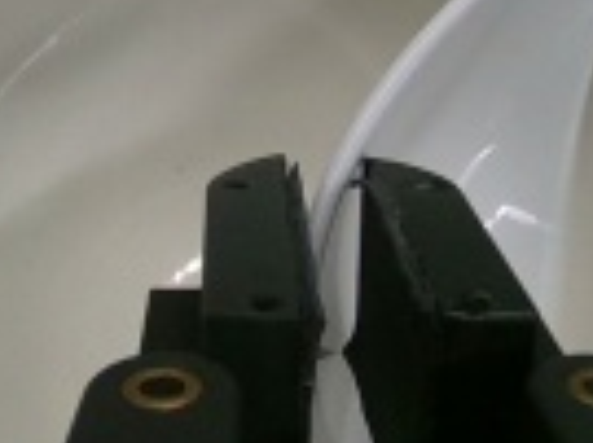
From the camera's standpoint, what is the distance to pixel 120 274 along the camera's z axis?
0.484 feet

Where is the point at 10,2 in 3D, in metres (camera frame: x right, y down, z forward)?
(-0.035, -0.027, 0.113)

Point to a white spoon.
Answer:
[542, 37]

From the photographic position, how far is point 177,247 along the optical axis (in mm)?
151

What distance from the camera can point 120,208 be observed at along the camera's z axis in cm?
14.8

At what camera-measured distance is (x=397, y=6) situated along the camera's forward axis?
137mm

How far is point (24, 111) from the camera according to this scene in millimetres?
129

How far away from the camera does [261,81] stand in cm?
14.4

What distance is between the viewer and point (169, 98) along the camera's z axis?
14.2 cm

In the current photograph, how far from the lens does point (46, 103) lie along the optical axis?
0.13m

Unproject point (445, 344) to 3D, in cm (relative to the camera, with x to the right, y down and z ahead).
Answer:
(1.2, 1.0, 7.7)
